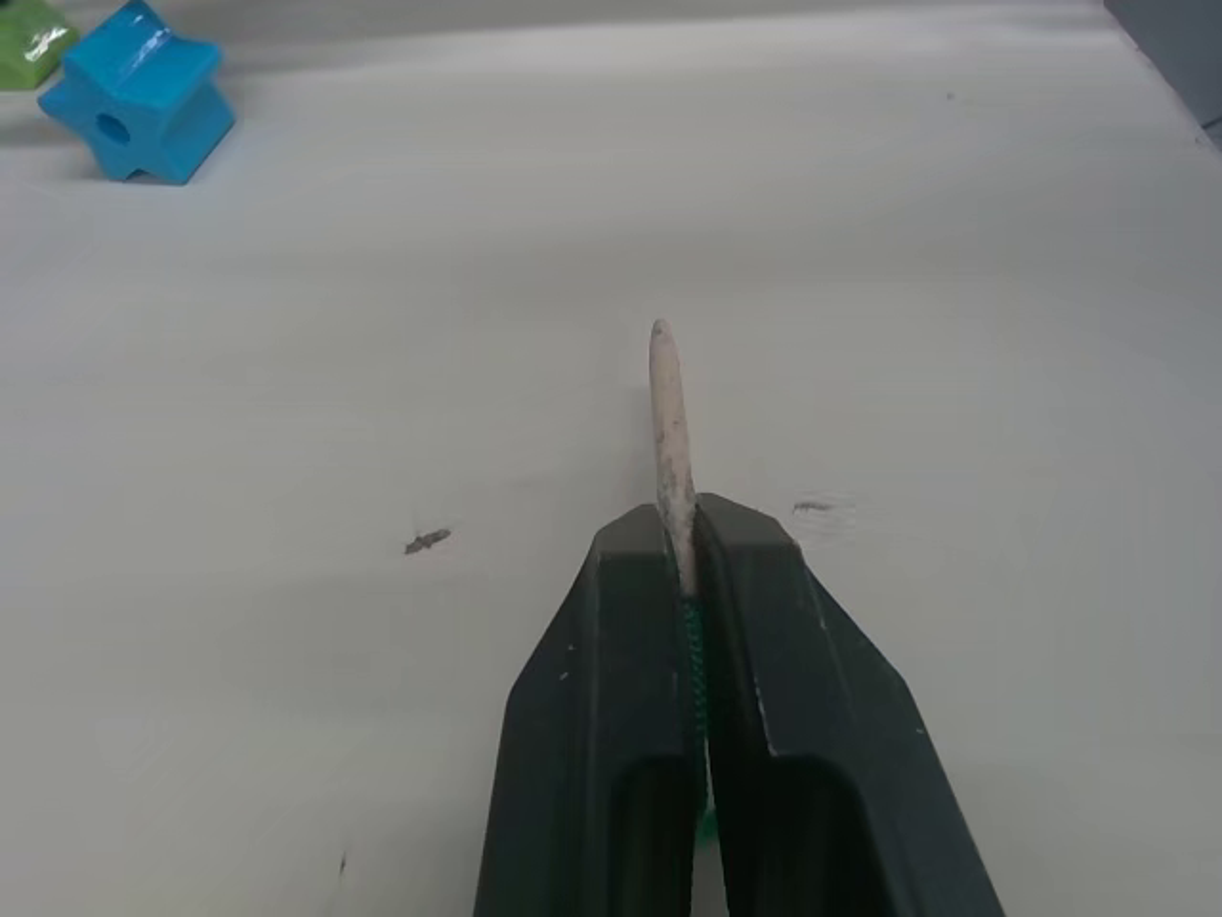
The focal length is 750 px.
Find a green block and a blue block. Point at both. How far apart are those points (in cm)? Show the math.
Green block: pixel (35, 33), depth ~ 21.4 cm
Blue block: pixel (138, 94), depth ~ 16.6 cm
Gap across the image ~ 7.3 cm
Depth gap = 21.4 - 16.6 = 4.8 cm
Straight-line distance = sqrt(gap across the image**2 + depth gap**2) = sqrt(7.3**2 + 4.8**2) = 8.7 cm
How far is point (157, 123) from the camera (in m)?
0.17
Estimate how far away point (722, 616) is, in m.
0.07
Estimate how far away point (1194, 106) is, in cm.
17.7
